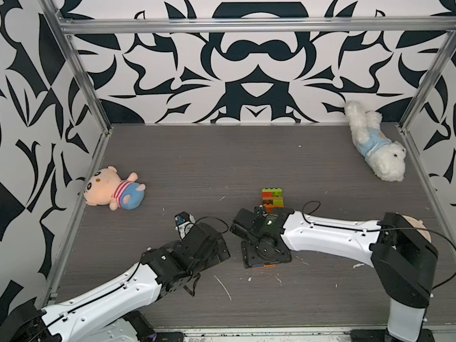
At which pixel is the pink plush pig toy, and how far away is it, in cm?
(103, 186), 94.9 cm
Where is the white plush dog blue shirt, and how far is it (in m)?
(386, 156), 1.020 m
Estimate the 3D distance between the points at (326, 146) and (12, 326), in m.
1.01
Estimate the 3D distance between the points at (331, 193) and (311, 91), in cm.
38.4
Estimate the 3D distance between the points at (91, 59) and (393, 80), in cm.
104.2
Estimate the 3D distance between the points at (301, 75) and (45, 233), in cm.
94.3
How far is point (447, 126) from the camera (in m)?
1.04
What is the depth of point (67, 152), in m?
1.00
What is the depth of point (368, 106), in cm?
120.5
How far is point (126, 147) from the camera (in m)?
1.21
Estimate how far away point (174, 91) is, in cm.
114.4
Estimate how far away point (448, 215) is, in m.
1.04
